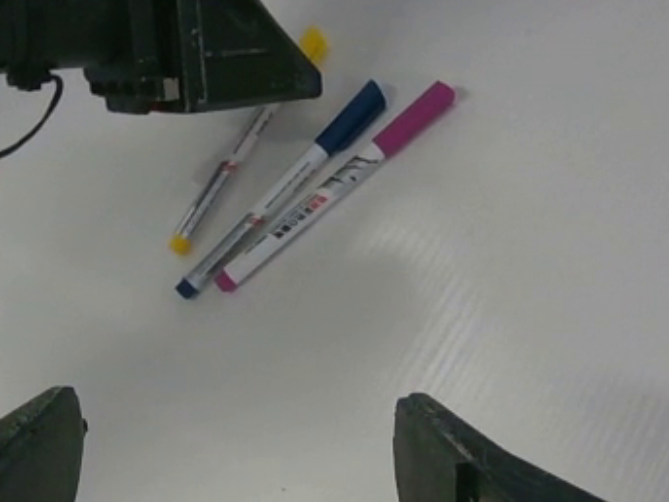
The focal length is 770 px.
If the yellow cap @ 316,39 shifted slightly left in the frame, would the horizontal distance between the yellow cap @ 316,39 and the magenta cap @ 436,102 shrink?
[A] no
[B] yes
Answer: [A]
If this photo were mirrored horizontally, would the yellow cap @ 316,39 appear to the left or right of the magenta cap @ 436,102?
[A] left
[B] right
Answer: [B]
